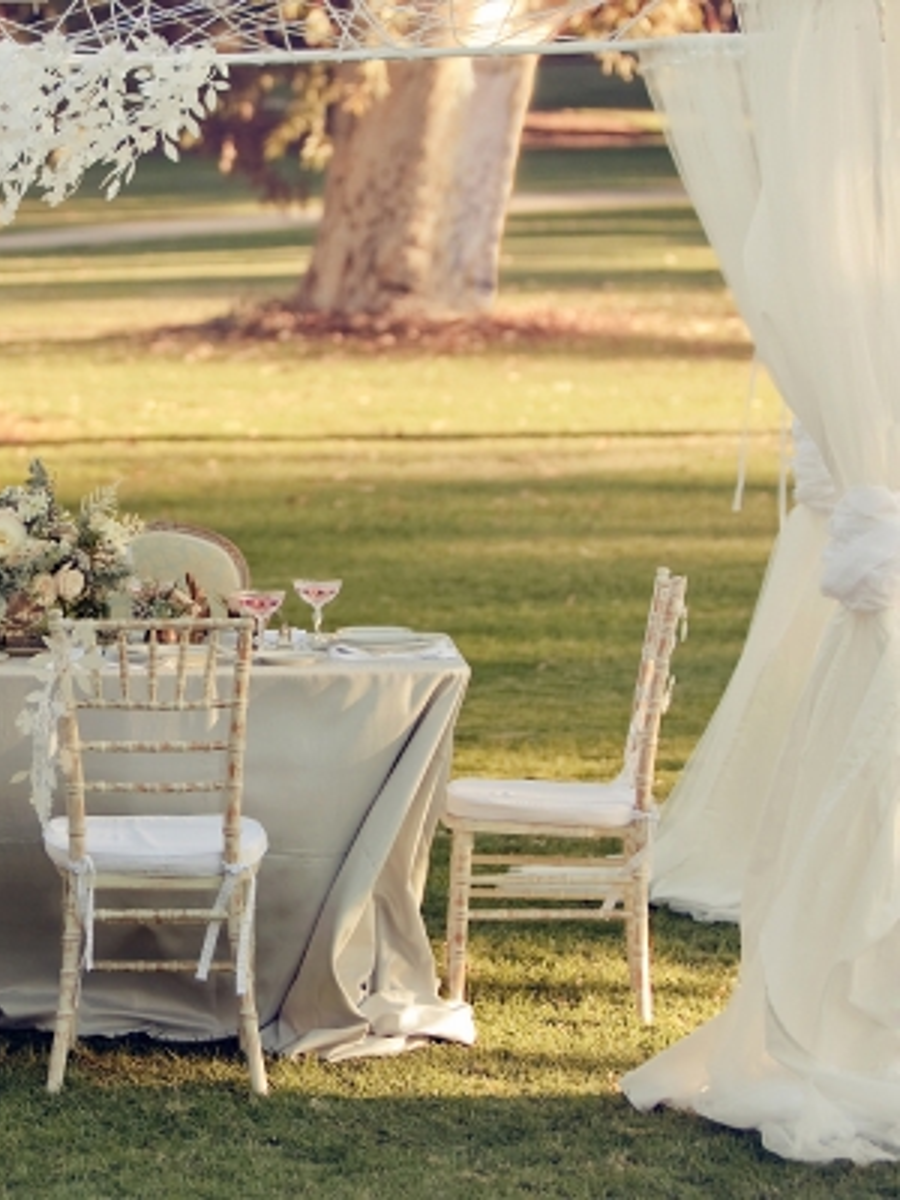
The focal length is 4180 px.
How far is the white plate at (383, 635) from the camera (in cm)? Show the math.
Endpoints: (334, 638), (429, 635)
Physical span ≈ 22.1 cm
Span in the image = √((429 - 334)² + (638 - 635)²) = 95 px
Distance from the camera = focal length · physical span / span in the image = 4180 · 22.1 / 95 = 972.4 cm
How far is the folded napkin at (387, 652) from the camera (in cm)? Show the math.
Endpoints: (329, 648), (458, 649)
Physical span ≈ 29.4 cm
Span in the image = √((458 - 329)² + (649 - 648)²) = 129 px
Distance from the camera = focal length · physical span / span in the image = 4180 · 29.4 / 129 = 952.7 cm
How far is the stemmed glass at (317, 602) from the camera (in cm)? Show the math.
Endpoints: (317, 579), (317, 633)
Physical span ≈ 12.5 cm
Span in the image = 633 - 579 = 54 px
Distance from the camera = focal length · physical span / span in the image = 4180 · 12.5 / 54 = 967.6 cm
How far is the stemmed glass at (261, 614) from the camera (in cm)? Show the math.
Endpoints: (228, 600), (284, 600)
Physical span ≈ 12.7 cm
Span in the image = 284 - 228 = 56 px
Distance from the camera = focal length · physical span / span in the image = 4180 · 12.7 / 56 = 948.0 cm
